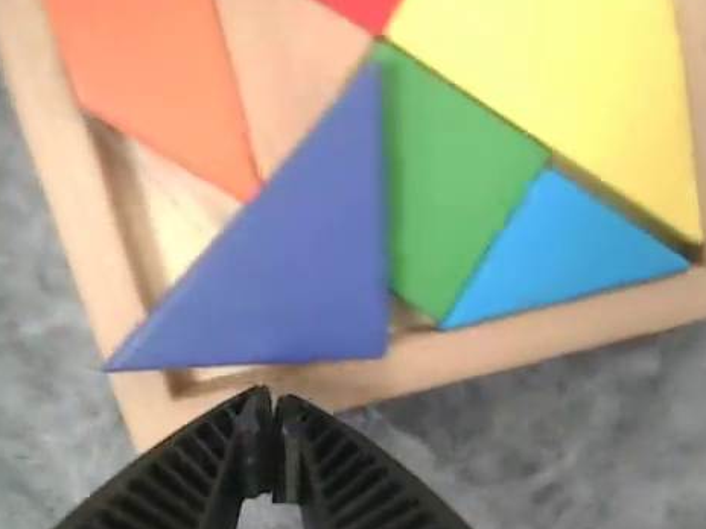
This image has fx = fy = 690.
<question>What's the distance from my viewpoint to the green square near (454, 196) (meters)? Number only.</question>
<answer>0.128</answer>
<question>Guess how far the dark blue triangle near (280, 263) is from the lens. Use meters. Number only.</question>
<answer>0.121</answer>
<question>distance camera the surface at (676, 494)
Use meters. Number only.</question>
<answer>0.153</answer>
<question>I want to know how far the yellow triangle near (553, 61) is from the camera. Use meters. Number only.</question>
<answer>0.124</answer>
